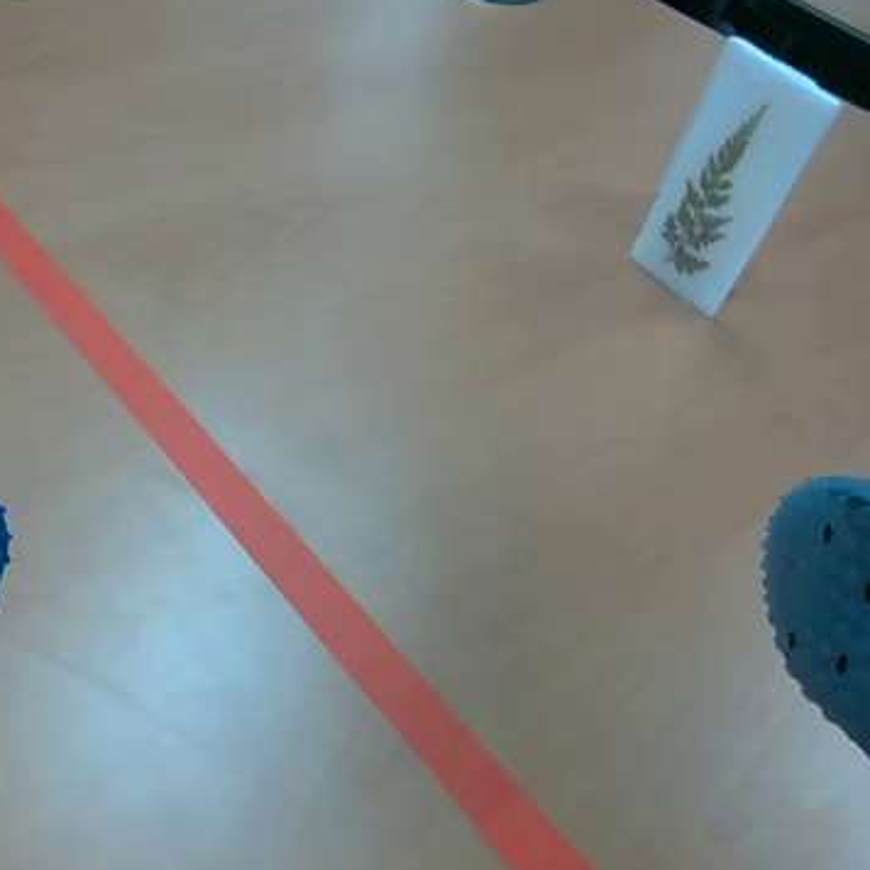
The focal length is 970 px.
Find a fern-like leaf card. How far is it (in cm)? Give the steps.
Pixel: (719, 177)
Endpoints: (663, 284), (789, 66)
Size in pixels = √((789 − 663)² + (284 − 66)²) = 252 px
Actual size ≈ 11.0 cm
Distance from the camera = focal length × actual size / size in pixels = 970 × 11.0 / 252 = 42.3 cm
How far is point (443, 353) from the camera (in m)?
0.406
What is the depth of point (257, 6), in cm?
58.8
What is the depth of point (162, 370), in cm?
37.7
